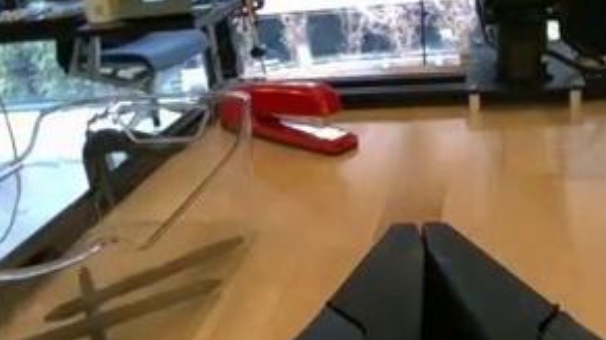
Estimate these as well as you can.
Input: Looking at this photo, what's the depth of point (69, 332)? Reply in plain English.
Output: From the viewpoint of this photo, point (69, 332) is 0.440m away.
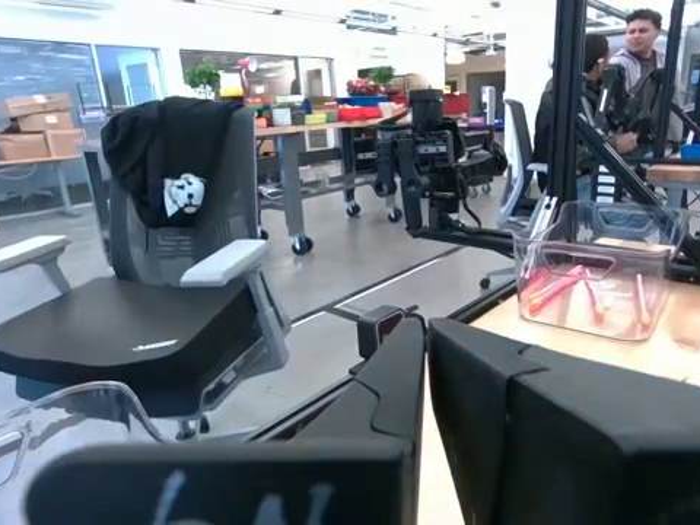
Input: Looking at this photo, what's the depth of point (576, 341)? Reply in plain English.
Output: From the viewpoint of this photo, point (576, 341) is 0.511m away.
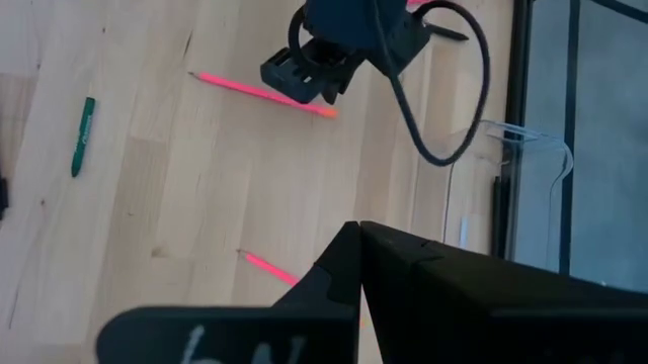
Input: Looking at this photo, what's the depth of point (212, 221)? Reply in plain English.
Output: From the viewpoint of this photo, point (212, 221) is 0.393m away.
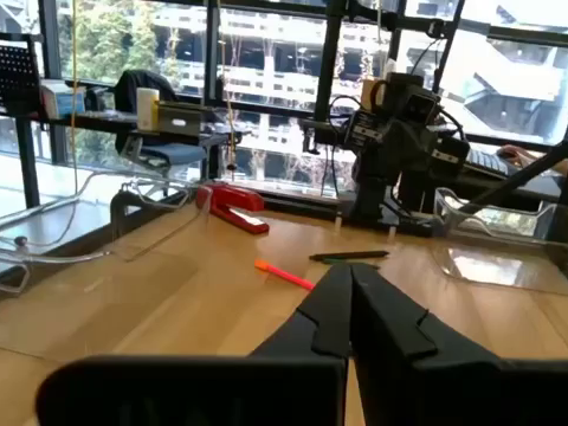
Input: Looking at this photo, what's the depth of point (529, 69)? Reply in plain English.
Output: From the viewpoint of this photo, point (529, 69) is 2.732m away.
